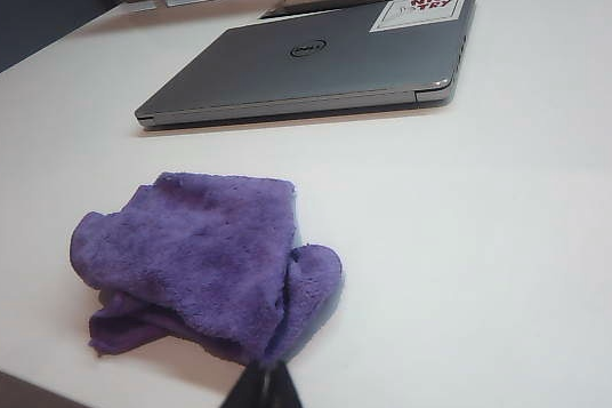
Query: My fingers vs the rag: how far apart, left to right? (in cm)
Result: Approximately 5.7 cm left.
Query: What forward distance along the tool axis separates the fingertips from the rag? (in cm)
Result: Close to 15.4 cm.
